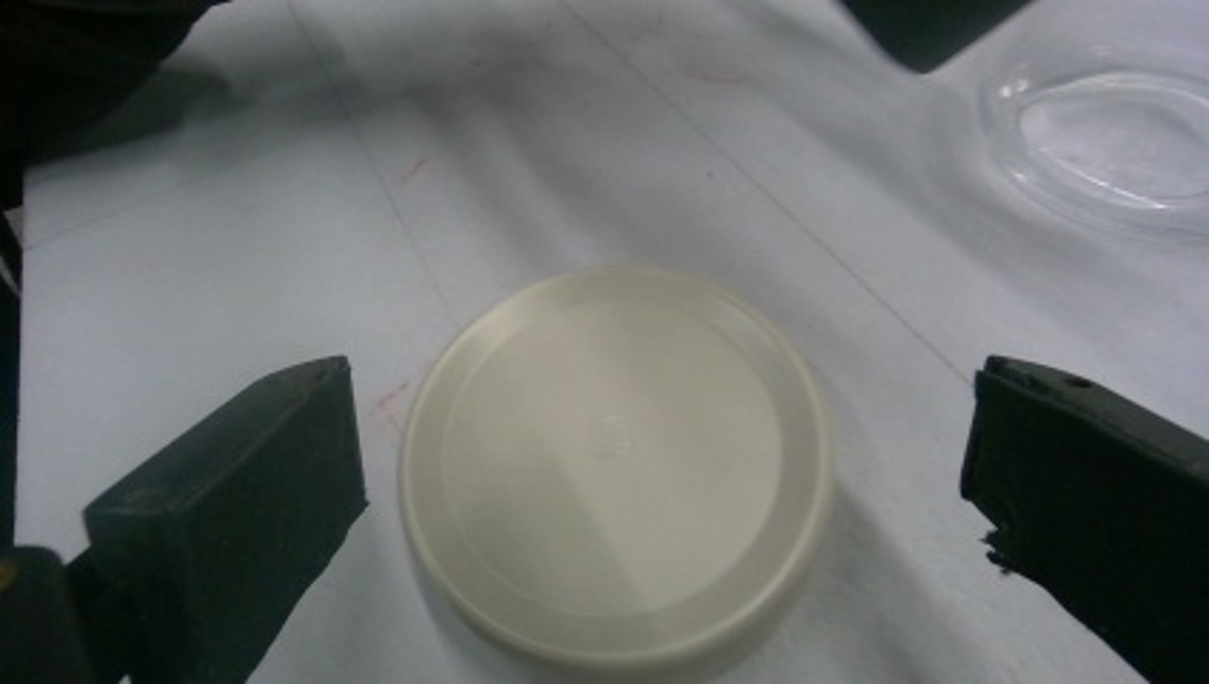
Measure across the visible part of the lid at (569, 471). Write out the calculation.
Real size ≈ 7.8 cm
Endpoints: (400, 471), (831, 471)
Size in the image = 831 − 400 = 431 px
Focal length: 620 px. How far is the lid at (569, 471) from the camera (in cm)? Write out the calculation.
Depth = focal length × real size ÷ size in the image = 620 × 7.8 ÷ 431 = 11.2 cm
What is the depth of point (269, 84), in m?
0.225
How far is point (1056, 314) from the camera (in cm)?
14.2
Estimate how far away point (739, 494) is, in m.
0.108
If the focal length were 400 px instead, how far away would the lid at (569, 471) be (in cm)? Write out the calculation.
Depth = focal length × real size ÷ size in the image = 400 × 7.8 ÷ 431 = 7.2 cm
